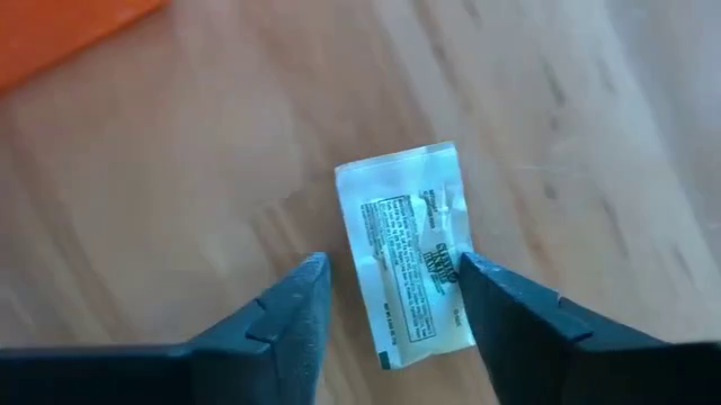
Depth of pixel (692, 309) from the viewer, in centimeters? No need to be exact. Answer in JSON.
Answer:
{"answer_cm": 10}
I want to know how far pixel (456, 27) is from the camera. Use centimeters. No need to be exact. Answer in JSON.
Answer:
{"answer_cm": 9}
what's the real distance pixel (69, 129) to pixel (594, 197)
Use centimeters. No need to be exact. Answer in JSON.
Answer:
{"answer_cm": 14}
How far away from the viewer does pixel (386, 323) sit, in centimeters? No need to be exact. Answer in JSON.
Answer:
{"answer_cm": 10}
